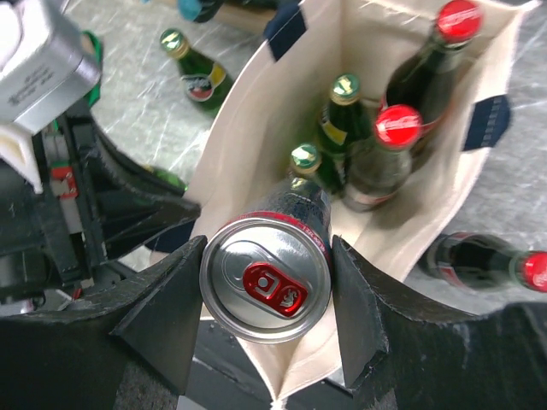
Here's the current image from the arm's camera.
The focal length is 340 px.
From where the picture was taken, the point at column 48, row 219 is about 173 mm away.
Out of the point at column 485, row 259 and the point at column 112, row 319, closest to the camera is the point at column 112, row 319.
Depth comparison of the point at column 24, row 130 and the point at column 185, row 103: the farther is the point at column 185, row 103.
